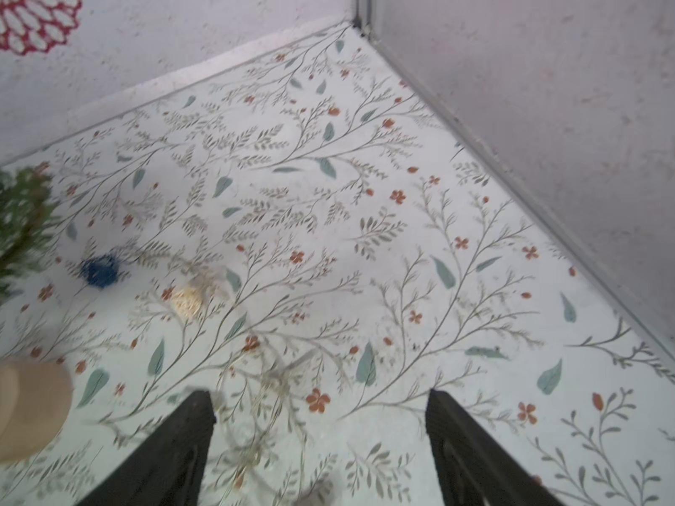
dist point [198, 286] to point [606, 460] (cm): 36
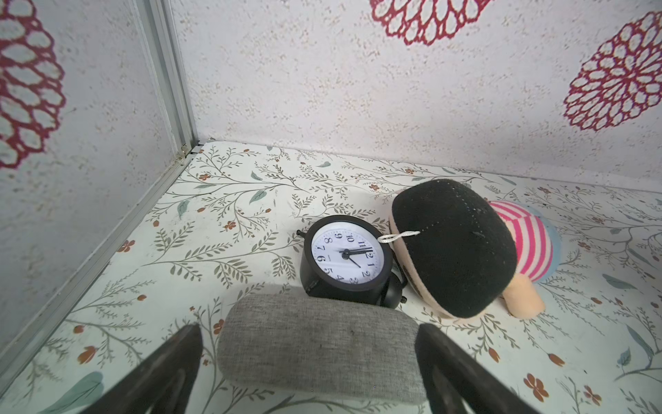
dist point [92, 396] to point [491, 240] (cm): 31
